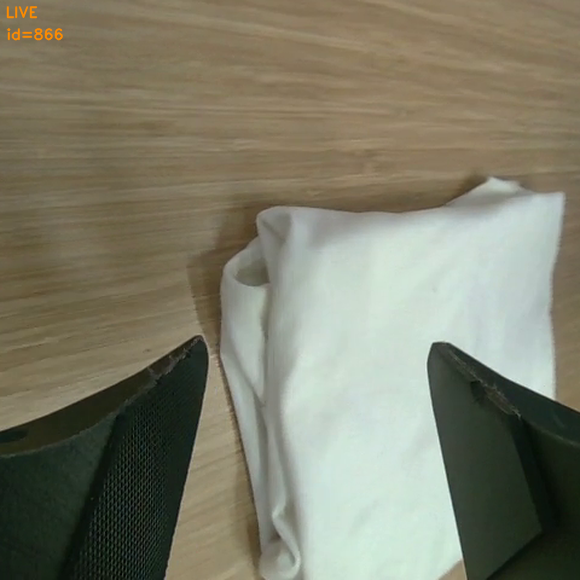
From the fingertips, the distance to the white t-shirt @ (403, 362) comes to 95 millimeters.
